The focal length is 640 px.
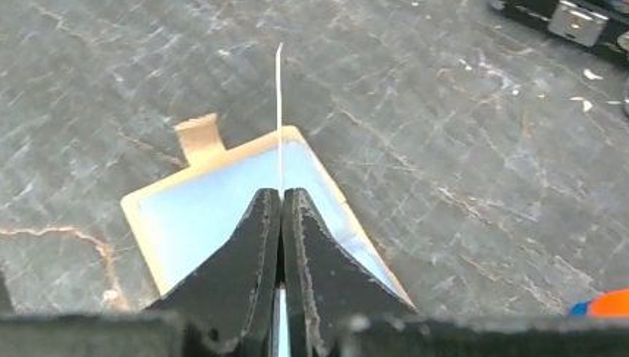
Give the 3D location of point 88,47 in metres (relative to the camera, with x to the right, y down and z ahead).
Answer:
(-0.141, -0.082, 0.385)

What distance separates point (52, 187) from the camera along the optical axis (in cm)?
33.5

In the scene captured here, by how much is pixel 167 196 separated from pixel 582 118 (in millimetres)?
241

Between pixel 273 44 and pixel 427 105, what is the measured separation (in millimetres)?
102

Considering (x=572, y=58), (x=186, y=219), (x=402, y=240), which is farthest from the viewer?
(x=572, y=58)

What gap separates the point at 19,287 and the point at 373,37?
0.813 ft

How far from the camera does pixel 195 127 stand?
1.089 feet

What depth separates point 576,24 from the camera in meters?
0.371

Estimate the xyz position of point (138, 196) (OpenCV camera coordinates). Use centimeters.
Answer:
(-9.2, 0.9, 32.9)

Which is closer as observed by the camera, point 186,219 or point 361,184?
point 186,219

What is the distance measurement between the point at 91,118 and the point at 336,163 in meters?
0.143

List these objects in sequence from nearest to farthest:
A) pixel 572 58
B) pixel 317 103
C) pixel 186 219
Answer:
1. pixel 186 219
2. pixel 317 103
3. pixel 572 58

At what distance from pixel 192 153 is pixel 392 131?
0.113 m

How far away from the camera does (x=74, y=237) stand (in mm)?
322

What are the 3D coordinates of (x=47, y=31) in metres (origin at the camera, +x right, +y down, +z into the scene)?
(-0.170, -0.093, 0.390)

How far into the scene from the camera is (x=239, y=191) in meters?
0.314

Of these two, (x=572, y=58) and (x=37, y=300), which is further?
(x=572, y=58)

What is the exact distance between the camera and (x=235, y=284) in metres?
0.089

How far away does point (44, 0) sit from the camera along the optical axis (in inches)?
15.87

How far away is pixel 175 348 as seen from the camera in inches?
1.33

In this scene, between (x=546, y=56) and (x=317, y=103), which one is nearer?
(x=317, y=103)

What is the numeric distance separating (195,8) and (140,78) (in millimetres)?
66

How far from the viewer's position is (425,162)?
0.354 m
